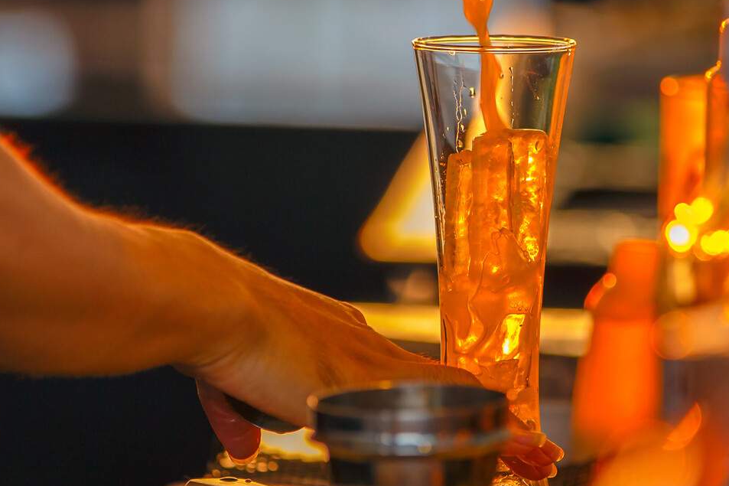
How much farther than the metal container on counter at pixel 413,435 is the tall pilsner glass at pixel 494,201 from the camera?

22 cm

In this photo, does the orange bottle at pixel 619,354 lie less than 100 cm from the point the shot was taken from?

no

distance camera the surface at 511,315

120 cm

